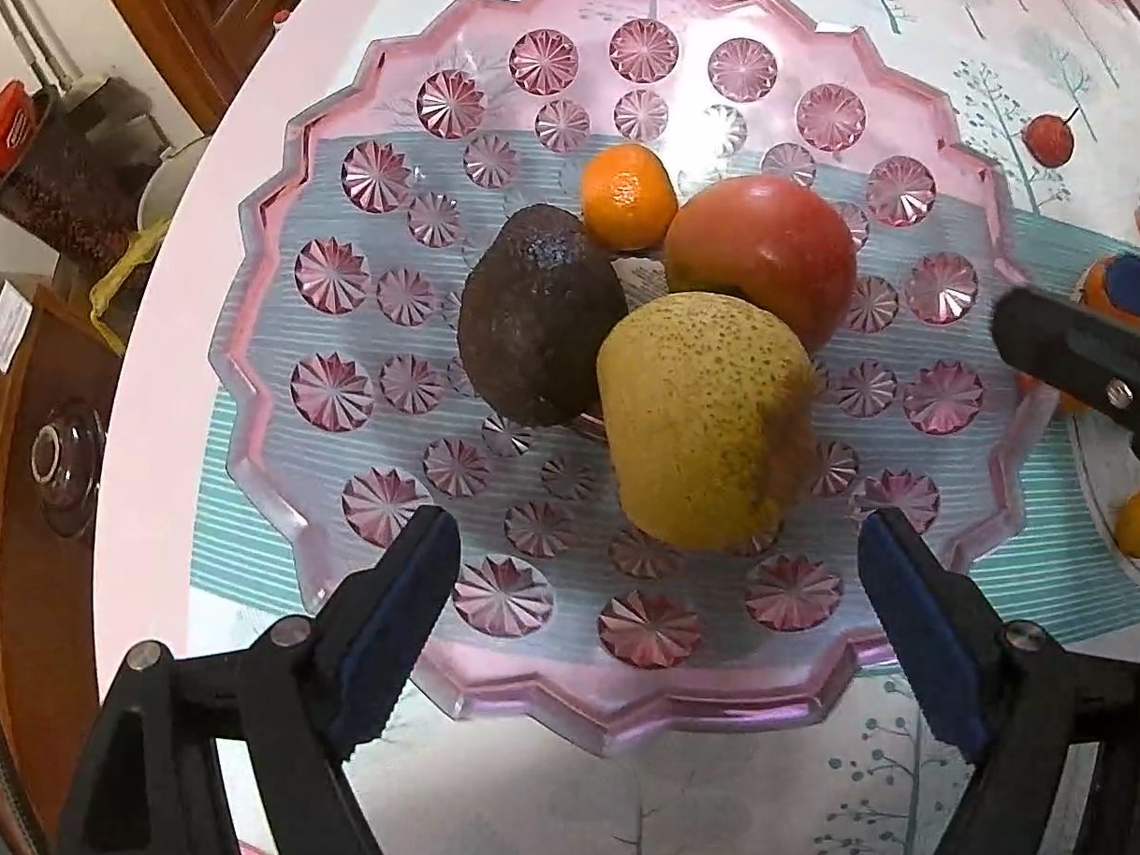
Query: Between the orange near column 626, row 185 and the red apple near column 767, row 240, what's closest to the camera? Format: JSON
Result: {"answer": "red apple"}
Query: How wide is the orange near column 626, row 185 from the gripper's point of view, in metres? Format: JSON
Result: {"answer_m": 0.035}
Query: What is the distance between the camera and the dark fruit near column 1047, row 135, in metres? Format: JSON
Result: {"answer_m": 0.266}
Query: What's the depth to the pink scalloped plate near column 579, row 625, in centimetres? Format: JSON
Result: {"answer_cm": 14.7}
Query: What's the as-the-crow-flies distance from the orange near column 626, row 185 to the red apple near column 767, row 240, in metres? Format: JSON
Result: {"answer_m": 0.061}
